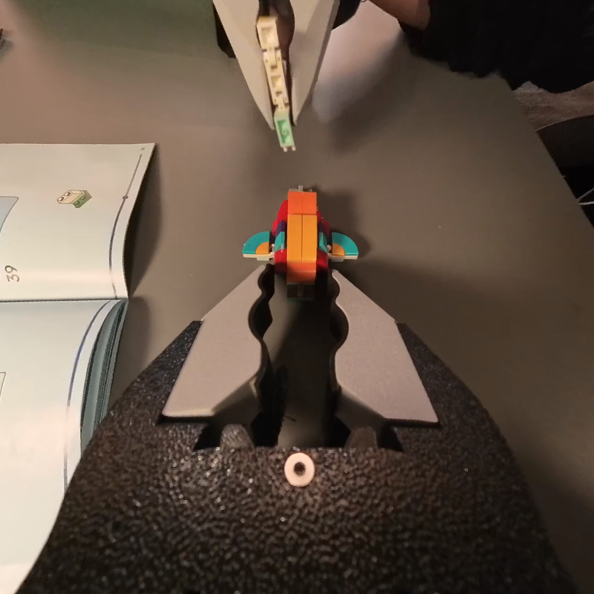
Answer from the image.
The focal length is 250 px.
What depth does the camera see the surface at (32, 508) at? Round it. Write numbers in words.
Eleven centimetres
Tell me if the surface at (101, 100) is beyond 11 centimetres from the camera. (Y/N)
Y
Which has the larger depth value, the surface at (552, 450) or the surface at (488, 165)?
The surface at (488, 165)
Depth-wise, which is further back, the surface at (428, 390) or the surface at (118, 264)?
The surface at (118, 264)
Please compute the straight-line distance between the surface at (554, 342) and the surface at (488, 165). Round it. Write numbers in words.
Fourteen centimetres
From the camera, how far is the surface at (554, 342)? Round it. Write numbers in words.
Fifteen centimetres
